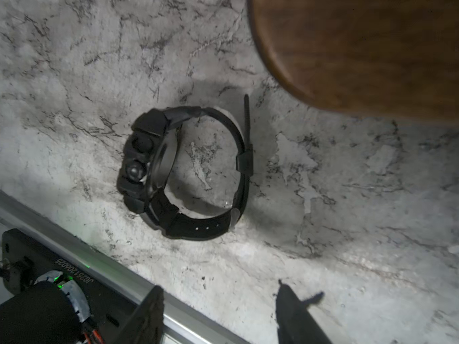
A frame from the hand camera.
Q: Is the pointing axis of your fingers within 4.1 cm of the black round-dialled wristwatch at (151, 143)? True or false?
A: false
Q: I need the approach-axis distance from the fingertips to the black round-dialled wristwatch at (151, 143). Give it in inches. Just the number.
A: 1.6
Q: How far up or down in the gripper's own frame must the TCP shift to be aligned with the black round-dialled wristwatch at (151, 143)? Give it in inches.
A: up 2.0
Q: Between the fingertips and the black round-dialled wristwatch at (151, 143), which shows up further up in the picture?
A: the black round-dialled wristwatch at (151, 143)
